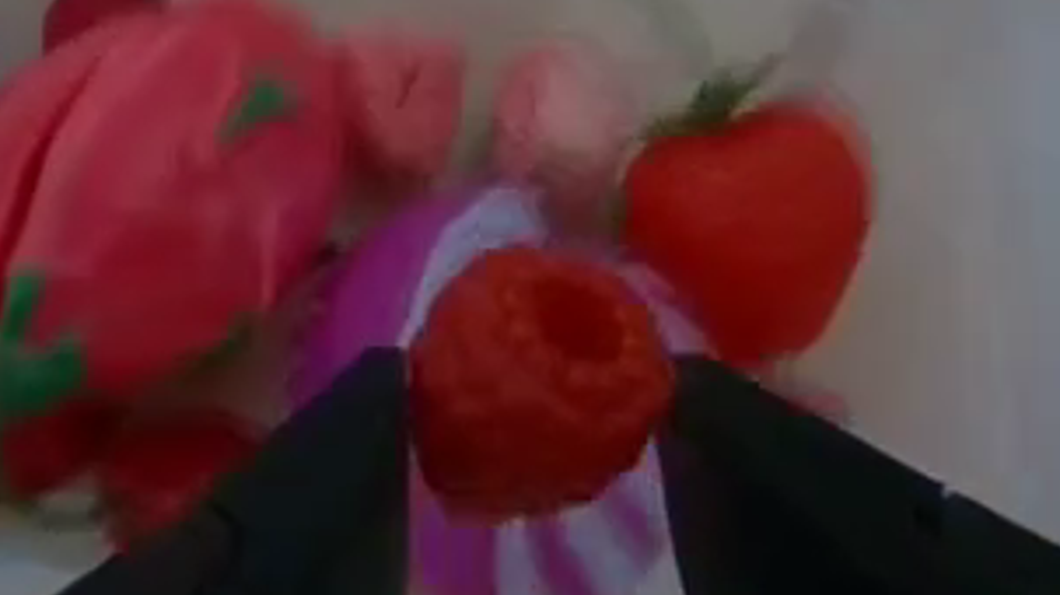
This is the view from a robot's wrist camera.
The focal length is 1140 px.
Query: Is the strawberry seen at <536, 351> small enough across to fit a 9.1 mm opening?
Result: No.
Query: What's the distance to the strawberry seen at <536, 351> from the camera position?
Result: Approximately 0.093 m.
